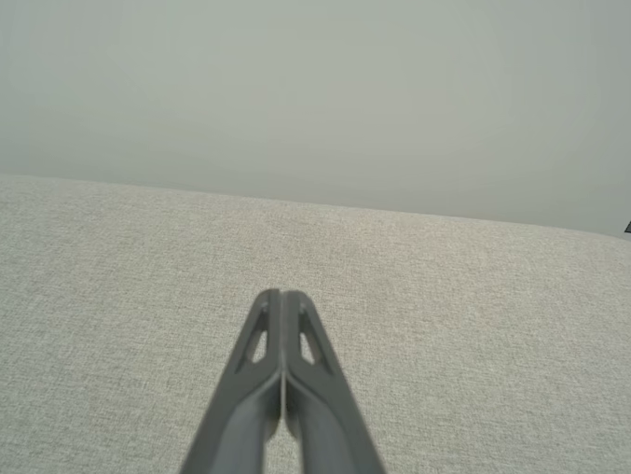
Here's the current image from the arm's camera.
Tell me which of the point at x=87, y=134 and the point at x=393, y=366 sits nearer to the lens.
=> The point at x=393, y=366, by the look of it.
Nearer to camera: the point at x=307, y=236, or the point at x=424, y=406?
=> the point at x=424, y=406
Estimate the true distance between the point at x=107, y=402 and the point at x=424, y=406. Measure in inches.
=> About 7.0 inches, straight-line.
